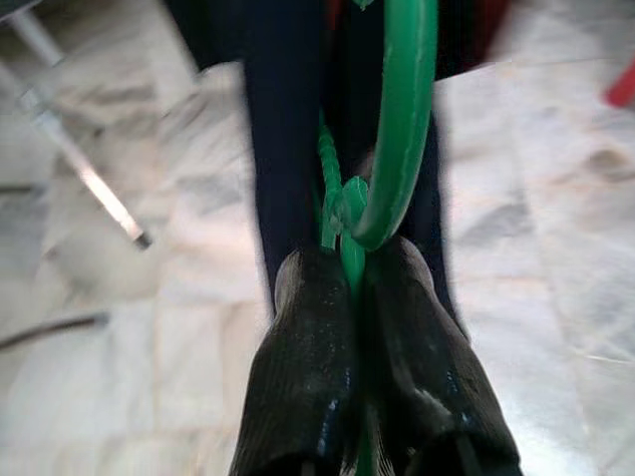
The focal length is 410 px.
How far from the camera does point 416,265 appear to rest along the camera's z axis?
0.073 meters

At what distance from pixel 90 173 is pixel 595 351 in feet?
3.701

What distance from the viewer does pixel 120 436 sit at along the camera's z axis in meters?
0.831

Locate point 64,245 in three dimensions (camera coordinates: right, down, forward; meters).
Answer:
(-0.636, 0.018, 1.023)

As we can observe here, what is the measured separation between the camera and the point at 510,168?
0.995m

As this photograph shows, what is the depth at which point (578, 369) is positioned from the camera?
80.5 cm

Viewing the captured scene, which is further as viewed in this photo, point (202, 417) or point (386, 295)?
point (202, 417)

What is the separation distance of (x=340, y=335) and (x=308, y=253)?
0.021 m

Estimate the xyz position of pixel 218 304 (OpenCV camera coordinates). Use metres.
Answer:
(-0.222, 0.149, 0.913)

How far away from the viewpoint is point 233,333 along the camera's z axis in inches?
34.88

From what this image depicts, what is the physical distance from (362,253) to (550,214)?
101.8 centimetres

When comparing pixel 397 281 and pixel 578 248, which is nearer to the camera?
pixel 397 281

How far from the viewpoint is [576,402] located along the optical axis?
2.558 ft

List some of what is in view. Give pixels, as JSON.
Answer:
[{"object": "green wire hanger", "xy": [400, 129]}]

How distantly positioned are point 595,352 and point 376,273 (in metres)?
0.956

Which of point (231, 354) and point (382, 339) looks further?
point (231, 354)

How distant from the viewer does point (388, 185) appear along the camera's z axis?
60 mm

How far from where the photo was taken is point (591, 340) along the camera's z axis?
0.825 metres
